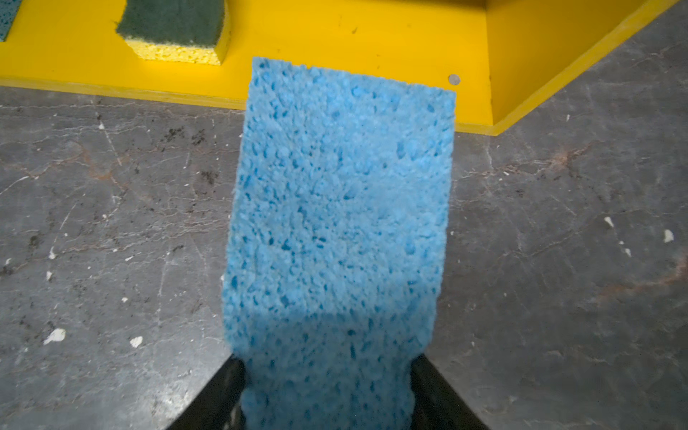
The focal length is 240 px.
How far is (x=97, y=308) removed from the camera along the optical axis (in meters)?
0.16

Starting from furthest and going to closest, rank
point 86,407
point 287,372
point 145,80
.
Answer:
point 145,80 > point 86,407 > point 287,372

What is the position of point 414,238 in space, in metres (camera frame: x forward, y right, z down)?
(0.083, 0.030, 0.007)

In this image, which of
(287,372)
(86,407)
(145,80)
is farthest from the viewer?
(145,80)

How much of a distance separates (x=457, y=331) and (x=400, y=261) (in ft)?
0.41

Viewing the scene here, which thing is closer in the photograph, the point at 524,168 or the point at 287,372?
the point at 287,372

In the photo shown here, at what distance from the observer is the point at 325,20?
0.662 ft

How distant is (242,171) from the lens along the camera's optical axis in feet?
0.27

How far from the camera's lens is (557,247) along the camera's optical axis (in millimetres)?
185

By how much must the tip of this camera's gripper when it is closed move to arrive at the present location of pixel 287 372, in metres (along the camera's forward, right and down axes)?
(-0.017, -0.012, -0.003)

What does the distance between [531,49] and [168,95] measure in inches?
10.25

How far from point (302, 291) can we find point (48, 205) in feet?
0.72

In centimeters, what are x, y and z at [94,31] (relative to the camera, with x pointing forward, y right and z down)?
(19.1, -18.5, -13.8)

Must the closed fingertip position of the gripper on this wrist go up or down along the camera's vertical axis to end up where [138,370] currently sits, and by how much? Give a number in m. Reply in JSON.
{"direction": "down", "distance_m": 0.045}

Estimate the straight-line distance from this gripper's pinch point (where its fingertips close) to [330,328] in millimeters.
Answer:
23

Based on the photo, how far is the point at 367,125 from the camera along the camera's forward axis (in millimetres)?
85

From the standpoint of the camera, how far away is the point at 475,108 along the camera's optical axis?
0.19m

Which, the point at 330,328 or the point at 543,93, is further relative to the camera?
the point at 543,93

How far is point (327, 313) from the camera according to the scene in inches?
3.11

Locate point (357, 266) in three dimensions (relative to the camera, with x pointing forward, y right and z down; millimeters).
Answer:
(81, 10, 16)

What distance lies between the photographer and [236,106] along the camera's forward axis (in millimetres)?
193

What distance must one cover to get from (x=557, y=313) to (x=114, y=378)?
308 millimetres

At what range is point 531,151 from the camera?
0.656 ft

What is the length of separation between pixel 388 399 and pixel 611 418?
204mm

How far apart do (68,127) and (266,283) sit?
230 mm

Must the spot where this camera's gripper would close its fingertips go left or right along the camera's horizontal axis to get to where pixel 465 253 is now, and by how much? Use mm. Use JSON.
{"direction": "right", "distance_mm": 104}
